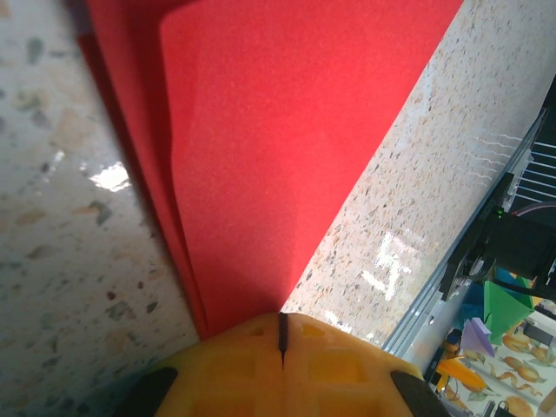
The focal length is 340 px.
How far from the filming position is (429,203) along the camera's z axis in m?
0.184

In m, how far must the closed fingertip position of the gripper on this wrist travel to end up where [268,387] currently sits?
0.036

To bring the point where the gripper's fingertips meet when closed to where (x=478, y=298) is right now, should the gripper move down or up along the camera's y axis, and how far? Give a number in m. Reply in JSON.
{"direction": "down", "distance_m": 0.163}

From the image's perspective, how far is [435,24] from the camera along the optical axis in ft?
0.324

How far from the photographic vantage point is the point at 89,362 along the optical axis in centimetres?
5.3

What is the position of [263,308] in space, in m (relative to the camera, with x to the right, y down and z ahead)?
(-0.004, 0.026, 0.087)

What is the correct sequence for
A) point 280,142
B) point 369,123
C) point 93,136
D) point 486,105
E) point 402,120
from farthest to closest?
point 486,105
point 402,120
point 369,123
point 280,142
point 93,136

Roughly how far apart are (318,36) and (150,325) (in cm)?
6.1

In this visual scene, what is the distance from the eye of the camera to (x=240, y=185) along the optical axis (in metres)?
0.063

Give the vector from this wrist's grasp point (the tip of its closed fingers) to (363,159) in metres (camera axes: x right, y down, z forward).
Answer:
(0.023, -0.048, 0.005)

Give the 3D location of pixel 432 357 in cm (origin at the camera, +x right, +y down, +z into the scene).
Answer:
(30.3, 29.3, 65.8)

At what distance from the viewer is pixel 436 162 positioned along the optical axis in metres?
0.163

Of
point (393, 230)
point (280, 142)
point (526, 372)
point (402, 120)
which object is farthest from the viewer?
point (526, 372)

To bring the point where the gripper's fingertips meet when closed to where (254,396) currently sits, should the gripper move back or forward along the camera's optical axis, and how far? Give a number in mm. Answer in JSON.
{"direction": "back", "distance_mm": 38}

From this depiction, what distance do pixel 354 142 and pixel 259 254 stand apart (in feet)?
0.130

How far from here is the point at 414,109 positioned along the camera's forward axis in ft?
0.386

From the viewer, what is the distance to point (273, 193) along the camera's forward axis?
7.1cm

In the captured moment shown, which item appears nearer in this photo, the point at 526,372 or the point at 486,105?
the point at 486,105

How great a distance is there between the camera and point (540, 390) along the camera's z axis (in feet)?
12.394

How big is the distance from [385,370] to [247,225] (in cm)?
3.8

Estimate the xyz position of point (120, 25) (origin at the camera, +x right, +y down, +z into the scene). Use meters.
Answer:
(-0.018, -0.021, 0.038)

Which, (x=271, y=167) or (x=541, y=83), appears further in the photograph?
(x=541, y=83)

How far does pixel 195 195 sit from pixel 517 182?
2.262ft

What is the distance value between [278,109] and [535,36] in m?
0.276

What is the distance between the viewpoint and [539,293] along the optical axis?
1.140 ft

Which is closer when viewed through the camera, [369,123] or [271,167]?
[271,167]

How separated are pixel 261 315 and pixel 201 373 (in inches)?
1.02
